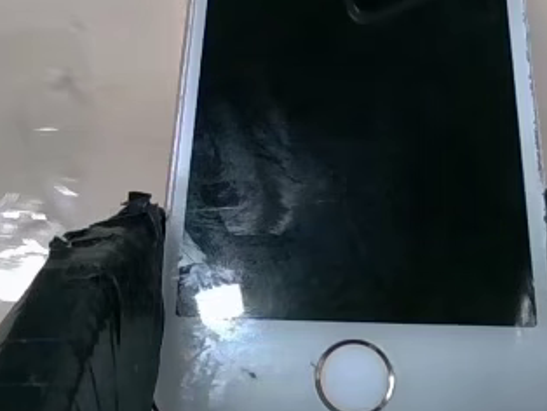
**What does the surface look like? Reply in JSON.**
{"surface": "pale, shiny, with bright reflections"}

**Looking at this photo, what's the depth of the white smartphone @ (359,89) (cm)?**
The distance between the camera and the white smartphone @ (359,89) comes out to 10.5 centimeters.

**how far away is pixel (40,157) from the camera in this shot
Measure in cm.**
The z-distance from the camera to pixel (40,157) is 13.1 centimeters.

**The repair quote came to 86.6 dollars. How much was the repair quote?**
86.6 dollars

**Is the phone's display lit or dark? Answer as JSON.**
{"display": "dark"}

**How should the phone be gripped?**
gently, by its side edges

